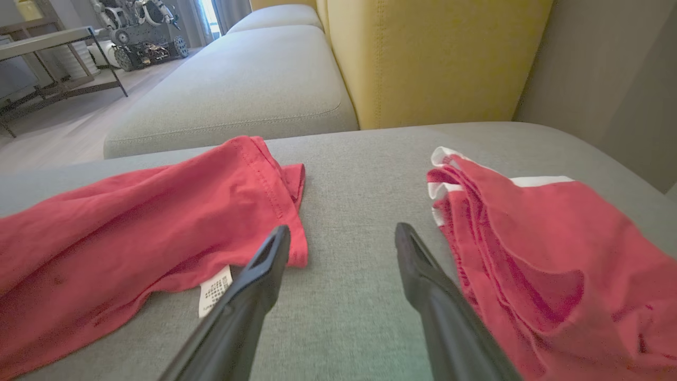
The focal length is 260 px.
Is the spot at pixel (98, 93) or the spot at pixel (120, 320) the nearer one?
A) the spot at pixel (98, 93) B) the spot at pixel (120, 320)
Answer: B
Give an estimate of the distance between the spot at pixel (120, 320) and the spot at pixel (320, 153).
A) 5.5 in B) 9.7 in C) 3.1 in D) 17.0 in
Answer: B
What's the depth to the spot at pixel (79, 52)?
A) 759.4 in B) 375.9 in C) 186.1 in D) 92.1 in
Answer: D
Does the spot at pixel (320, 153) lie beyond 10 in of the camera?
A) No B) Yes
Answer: B
